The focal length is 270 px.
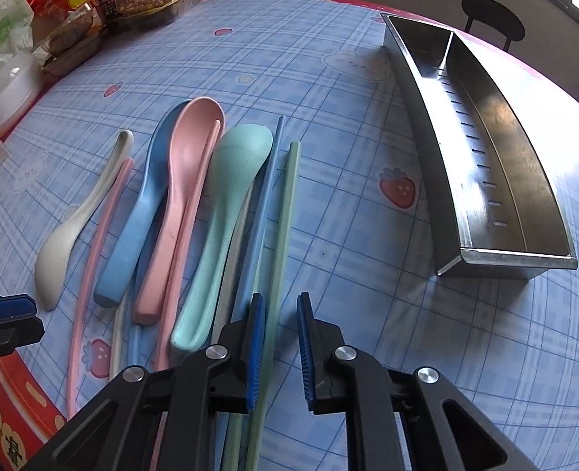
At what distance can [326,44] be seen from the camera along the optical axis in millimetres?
248

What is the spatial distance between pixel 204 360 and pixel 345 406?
0.045 metres

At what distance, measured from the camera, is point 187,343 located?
112 mm

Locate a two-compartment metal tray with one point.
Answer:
(497, 157)

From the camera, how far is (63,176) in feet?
0.610

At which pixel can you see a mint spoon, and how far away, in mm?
(227,211), 145 mm

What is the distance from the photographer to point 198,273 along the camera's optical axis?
0.136 metres

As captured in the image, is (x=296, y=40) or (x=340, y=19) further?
(x=340, y=19)

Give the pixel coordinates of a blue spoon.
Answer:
[139, 219]

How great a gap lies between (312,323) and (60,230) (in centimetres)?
18.0

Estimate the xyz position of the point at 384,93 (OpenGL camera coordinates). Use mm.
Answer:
(84, 123, -205)

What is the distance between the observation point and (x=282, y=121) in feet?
0.579

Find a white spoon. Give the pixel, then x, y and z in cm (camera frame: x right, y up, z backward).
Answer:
(73, 219), at (-15.5, 1.0, -15.0)

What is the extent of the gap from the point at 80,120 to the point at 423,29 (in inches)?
16.10

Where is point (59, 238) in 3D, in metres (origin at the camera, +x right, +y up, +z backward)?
(-0.159, -0.003, -0.140)

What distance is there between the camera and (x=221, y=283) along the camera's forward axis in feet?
0.446

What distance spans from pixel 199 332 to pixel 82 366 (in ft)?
0.304

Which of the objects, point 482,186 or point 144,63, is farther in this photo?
point 144,63

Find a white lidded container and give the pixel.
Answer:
(1,99)

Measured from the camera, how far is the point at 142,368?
0.224 ft

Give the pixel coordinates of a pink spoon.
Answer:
[178, 184]

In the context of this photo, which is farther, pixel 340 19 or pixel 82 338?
pixel 340 19

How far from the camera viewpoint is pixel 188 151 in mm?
158
